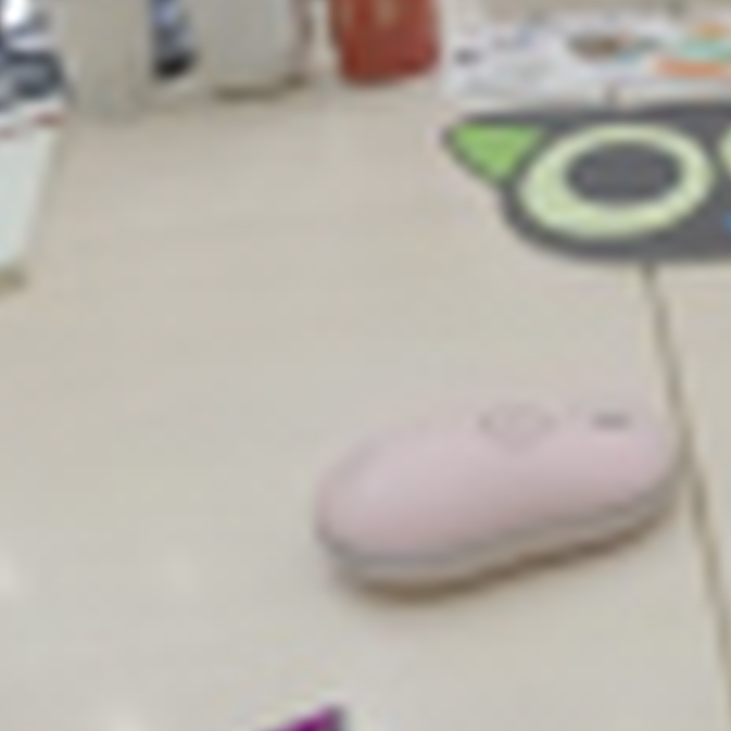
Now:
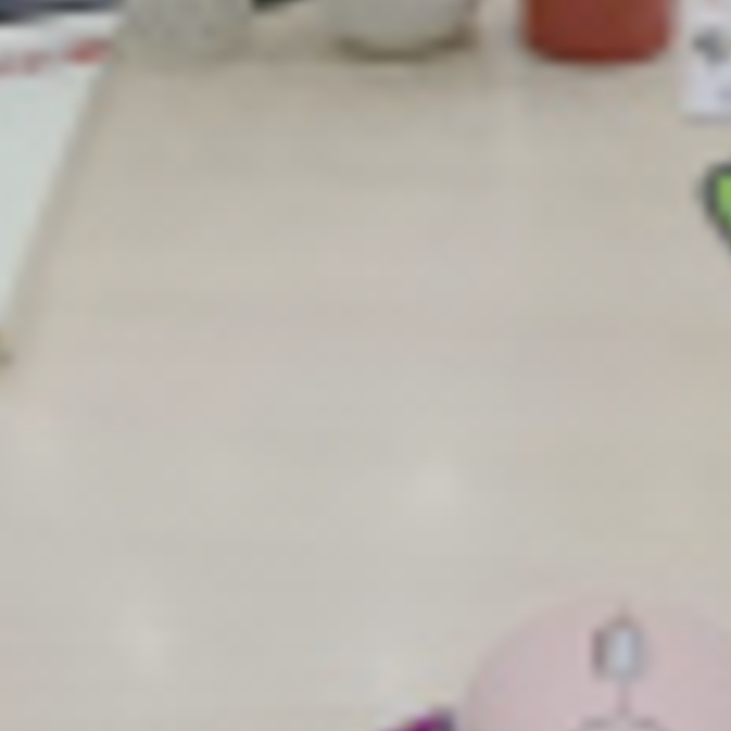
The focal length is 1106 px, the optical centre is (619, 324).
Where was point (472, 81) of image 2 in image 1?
[308, 104]
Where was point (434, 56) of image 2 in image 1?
[281, 92]
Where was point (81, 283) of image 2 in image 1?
[66, 241]
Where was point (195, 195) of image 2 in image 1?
[131, 188]
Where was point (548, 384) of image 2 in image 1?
[344, 240]
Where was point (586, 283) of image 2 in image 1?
[370, 192]
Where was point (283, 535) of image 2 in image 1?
[195, 324]
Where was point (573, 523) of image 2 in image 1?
[354, 295]
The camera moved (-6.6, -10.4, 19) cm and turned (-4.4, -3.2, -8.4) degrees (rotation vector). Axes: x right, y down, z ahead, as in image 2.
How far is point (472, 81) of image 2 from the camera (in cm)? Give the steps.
In image 1: (308, 104)
Lens distortion: too large to triangulate
Depth ≈ 42.6 cm
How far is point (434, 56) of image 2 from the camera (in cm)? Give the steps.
In image 1: (281, 92)
Lens distortion: too large to triangulate
Depth ≈ 44.4 cm
